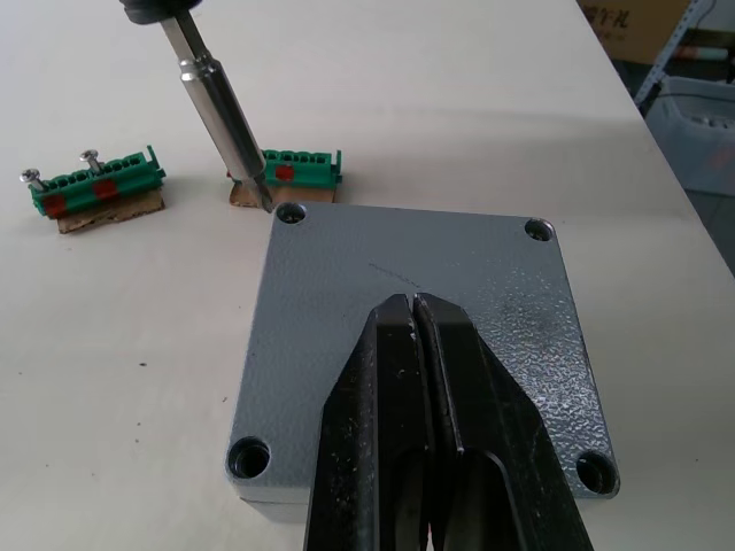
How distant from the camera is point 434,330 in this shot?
0.284 ft

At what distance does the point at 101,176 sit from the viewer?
0.603ft

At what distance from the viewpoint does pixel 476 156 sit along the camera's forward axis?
23.3 centimetres

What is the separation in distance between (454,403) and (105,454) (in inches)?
4.94

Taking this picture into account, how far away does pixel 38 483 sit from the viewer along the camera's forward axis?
133 mm

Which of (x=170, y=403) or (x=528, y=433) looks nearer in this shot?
(x=528, y=433)

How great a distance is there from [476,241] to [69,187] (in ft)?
0.533

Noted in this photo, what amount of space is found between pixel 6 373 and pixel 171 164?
0.112 metres

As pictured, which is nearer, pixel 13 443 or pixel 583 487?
pixel 583 487

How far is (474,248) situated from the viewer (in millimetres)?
118

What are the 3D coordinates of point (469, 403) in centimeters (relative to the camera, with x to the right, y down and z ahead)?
(1.5, 1.9, 6.5)

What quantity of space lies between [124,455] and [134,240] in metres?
0.089

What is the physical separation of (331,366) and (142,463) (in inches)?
3.31

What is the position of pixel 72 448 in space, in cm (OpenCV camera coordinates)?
(-9.2, 5.4, 13.9)

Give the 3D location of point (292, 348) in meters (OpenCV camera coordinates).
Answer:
(-0.017, 0.016, 0.099)

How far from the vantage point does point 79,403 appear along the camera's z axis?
0.482 feet

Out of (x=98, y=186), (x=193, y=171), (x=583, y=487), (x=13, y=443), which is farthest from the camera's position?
(x=193, y=171)

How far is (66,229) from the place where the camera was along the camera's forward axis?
0.606 feet

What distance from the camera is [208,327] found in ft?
0.548

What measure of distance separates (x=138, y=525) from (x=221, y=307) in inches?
2.95

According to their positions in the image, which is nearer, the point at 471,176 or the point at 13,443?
the point at 13,443

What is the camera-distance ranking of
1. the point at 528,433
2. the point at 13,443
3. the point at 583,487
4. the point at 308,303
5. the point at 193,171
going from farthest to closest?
the point at 193,171 > the point at 13,443 > the point at 308,303 > the point at 583,487 > the point at 528,433

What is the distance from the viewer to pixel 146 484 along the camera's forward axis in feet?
0.442
